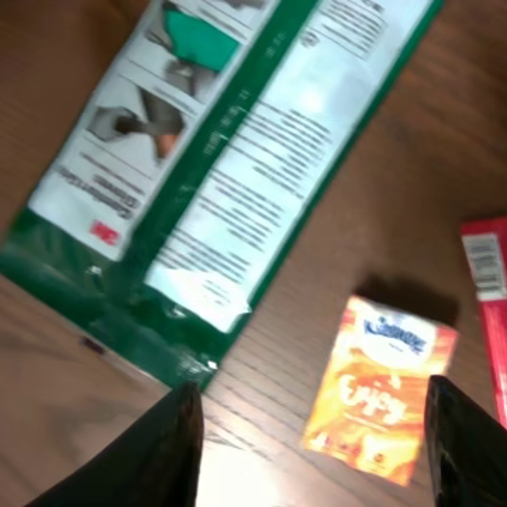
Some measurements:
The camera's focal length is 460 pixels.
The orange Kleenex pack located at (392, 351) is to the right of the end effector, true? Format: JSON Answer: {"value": true}
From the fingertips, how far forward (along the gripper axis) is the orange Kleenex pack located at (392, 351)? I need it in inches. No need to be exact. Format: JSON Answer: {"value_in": 4}
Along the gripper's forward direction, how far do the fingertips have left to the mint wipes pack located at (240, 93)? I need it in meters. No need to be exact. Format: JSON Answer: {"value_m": 0.18}
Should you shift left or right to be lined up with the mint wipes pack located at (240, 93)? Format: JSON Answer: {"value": "left"}
